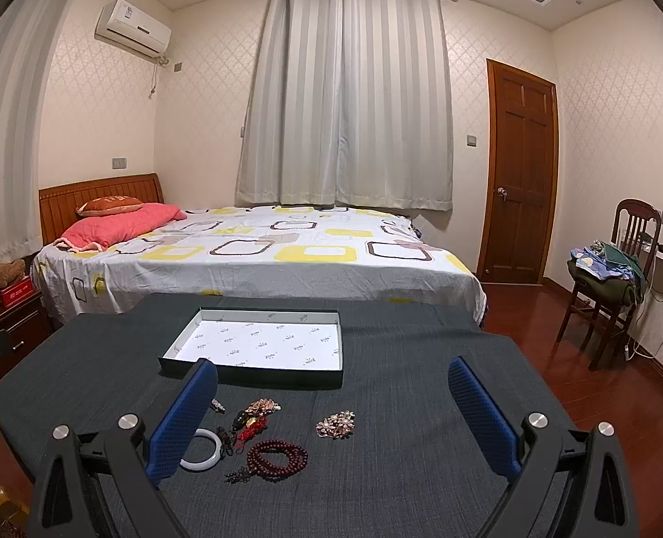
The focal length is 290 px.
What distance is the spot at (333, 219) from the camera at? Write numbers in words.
five feet
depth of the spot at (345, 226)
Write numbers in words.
five feet
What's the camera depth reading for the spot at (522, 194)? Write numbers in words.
seven feet
